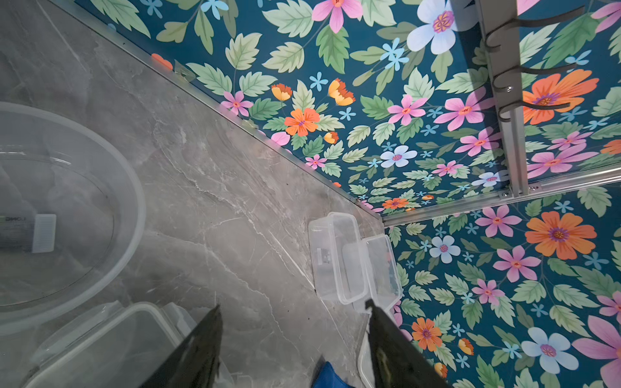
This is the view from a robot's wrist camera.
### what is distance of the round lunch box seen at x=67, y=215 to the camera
0.228 m

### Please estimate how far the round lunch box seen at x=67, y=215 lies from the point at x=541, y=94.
0.720 m

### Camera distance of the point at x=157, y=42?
0.337 m

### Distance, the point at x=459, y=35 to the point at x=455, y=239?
0.621 m

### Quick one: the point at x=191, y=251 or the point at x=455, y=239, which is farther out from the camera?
the point at x=455, y=239

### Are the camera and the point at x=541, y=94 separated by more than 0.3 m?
yep

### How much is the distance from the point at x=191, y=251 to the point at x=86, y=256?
0.109 m

